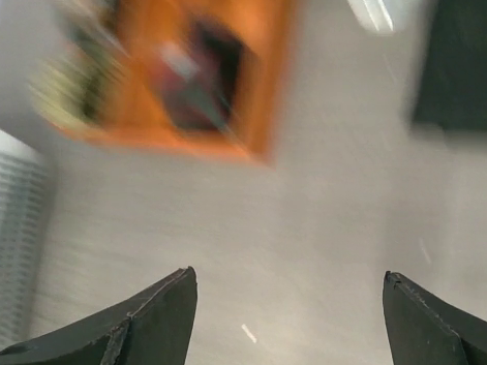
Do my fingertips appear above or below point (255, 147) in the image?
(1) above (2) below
(2)

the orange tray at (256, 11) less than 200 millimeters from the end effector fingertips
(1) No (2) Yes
(1)

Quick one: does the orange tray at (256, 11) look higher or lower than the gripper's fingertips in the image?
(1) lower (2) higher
(2)

